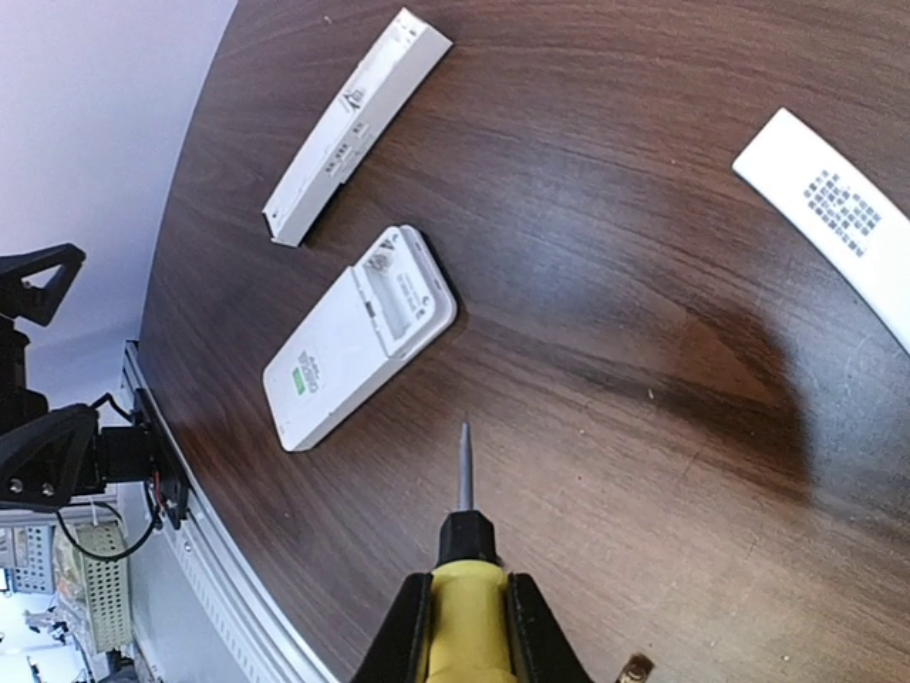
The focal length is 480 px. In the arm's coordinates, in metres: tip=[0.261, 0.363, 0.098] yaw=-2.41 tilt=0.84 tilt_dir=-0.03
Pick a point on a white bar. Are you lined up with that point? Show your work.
White bar: pixel (794, 170)
Spot straight below the gripper: (620, 513)
Gap right in the picture ≈ 0.071 m
Gap up in the picture ≈ 0.109 m
Picture right, in the arm's axes = (cos(yaw), sin(yaw)) = (cos(-2.41), sin(-2.41)) = (-0.744, -0.668)
Picture up, in the arm's axes = (-sin(yaw), cos(yaw)) = (0.668, -0.744)
Move = gap right × picture right + gap up × picture up = 0.071 × (-0.744, -0.668) + 0.109 × (0.668, -0.744) = (0.020, -0.129) m
Goal = tip + move = (0.261, 0.363) + (0.020, -0.129) = (0.281, 0.234) m
Length of the move = √(0.020² + (-0.129)²) = 0.131 m
Lined up (within 0.02 m)? 0.131 ≥ 0.02, so no
